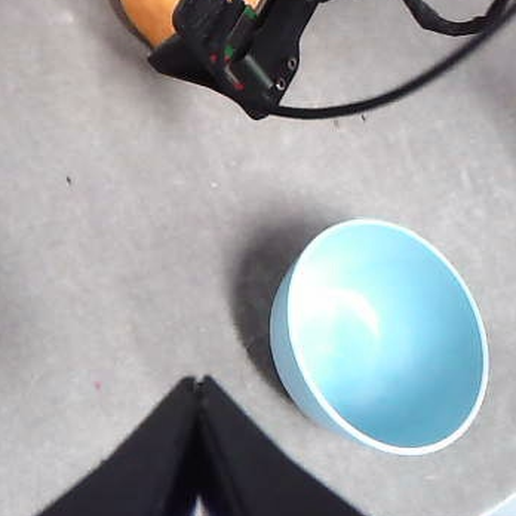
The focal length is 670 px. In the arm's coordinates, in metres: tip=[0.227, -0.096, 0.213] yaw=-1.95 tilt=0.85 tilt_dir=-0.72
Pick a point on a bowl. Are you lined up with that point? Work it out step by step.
Bowl: pixel (378, 329)
Spot straight below the gripper: (35, 511)
Error right in the image ≈ 0.186 m
Error up in the image ≈ 0.102 m
Image right, in the arm's axes = (cos(yaw), sin(yaw)) = (cos(-1.95), sin(-1.95)) = (-0.370, -0.929)
Image up, in the arm's axes = (-sin(yaw), cos(yaw)) = (0.929, -0.370)
Move = error right · image right + error up · image up = 0.186 · (-0.370, -0.929) + 0.102 · (0.929, -0.370) = (0.026, -0.211) m
Goal = tip + move = (0.227, -0.096) + (0.026, -0.211) = (0.253, -0.307) m
Length of the move = √(0.026² + (-0.211)²) = 0.213 m
Lined up (within 0.02 m)? 0.213 ≥ 0.02, so no
